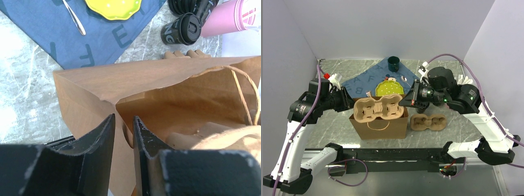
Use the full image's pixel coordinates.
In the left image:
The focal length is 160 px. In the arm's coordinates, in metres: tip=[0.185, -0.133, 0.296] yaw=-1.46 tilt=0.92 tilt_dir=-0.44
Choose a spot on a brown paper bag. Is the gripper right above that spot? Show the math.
Brown paper bag: pixel (122, 81)
Spot straight below the gripper: (122, 117)
Gap right in the picture ~ 0.029 m
Gap up in the picture ~ 0.032 m
Picture right, in the arm's axes = (cos(yaw), sin(yaw)) = (cos(-1.46), sin(-1.46)) = (0.111, -0.994)
Picture up, in the arm's axes = (-sin(yaw), cos(yaw)) = (0.994, 0.111)
Move = gap right * picture right + gap up * picture up = 0.029 * (0.111, -0.994) + 0.032 * (0.994, 0.111) = (0.035, -0.025) m
Target = tip + move = (0.185, -0.133) + (0.035, -0.025) = (0.220, -0.158) m
Distance to move = sqrt(0.035**2 + (-0.025)**2) = 0.043 m
Lined up (within 0.02 m)? 0.043 >= 0.02, so no
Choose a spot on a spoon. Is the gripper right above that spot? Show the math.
Spoon: pixel (75, 18)
Spot straight below the gripper: (122, 117)
Gap right in the picture ~ 0.036 m, after correcting for the viewing angle (in raw pixels, the point is left of the landing spot)
Gap up in the picture ~ 0.173 m
Picture right, in the arm's axes = (cos(yaw), sin(yaw)) = (cos(-1.46), sin(-1.46)) = (0.111, -0.994)
Picture up, in the arm's axes = (-sin(yaw), cos(yaw)) = (0.994, 0.111)
Move = gap right * picture right + gap up * picture up = 0.036 * (0.111, -0.994) + 0.173 * (0.994, 0.111) = (0.176, -0.017) m
Target = tip + move = (0.185, -0.133) + (0.176, -0.017) = (0.361, -0.150) m
Distance to move = sqrt(0.176**2 + (-0.017)**2) = 0.177 m
Lined up (within 0.02 m)? 0.177 >= 0.02, so no
